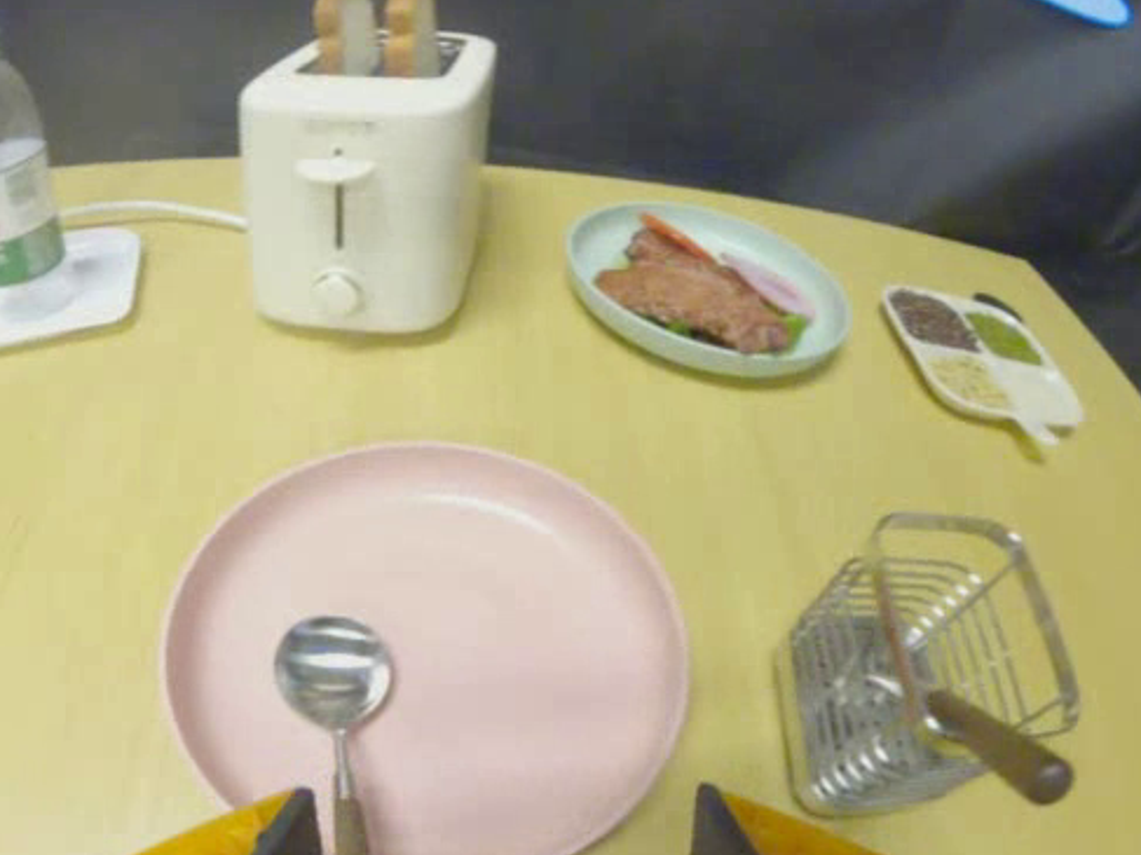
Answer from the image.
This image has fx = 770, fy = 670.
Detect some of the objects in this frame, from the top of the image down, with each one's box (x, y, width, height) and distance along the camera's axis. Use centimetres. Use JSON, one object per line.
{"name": "white toaster", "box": [239, 33, 255, 300], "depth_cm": 33.6}
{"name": "light green plate", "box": [567, 201, 283, 178], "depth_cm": 51.1}
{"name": "cooked meat", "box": [595, 232, 195, 122], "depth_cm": 45.7}
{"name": "white divided dish", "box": [881, 286, 204, 164], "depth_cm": 49.2}

